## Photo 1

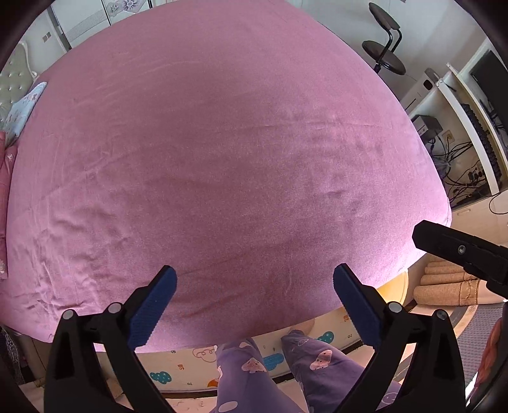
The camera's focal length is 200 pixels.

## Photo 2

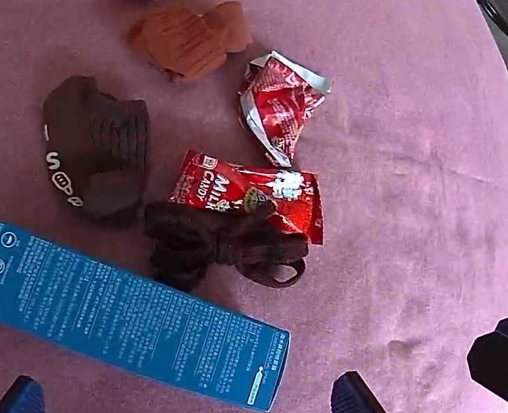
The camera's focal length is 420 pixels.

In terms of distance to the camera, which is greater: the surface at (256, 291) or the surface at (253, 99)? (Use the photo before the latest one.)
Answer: The surface at (253, 99), I'd say.
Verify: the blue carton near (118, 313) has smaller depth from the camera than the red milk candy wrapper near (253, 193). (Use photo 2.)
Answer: yes
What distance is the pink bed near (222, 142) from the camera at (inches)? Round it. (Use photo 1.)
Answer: Close to 14 inches.
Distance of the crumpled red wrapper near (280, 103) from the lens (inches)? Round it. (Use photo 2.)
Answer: The camera is 11 inches from the crumpled red wrapper near (280, 103).
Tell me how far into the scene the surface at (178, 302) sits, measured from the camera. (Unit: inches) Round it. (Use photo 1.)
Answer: I'd say 11 inches.
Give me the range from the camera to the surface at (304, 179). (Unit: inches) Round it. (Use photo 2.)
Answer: That's 11 inches.
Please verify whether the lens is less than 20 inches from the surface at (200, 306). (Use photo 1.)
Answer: yes
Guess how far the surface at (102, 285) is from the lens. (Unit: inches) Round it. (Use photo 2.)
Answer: About 7 inches.
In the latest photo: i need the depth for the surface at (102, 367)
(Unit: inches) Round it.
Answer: Roughly 8 inches from the viewpoint.
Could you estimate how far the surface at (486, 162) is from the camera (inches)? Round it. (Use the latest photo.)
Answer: Roughly 17 inches.
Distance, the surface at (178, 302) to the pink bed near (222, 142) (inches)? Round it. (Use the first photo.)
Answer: Approximately 11 inches.
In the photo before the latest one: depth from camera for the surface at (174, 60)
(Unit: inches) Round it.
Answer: I'd estimate 16 inches.
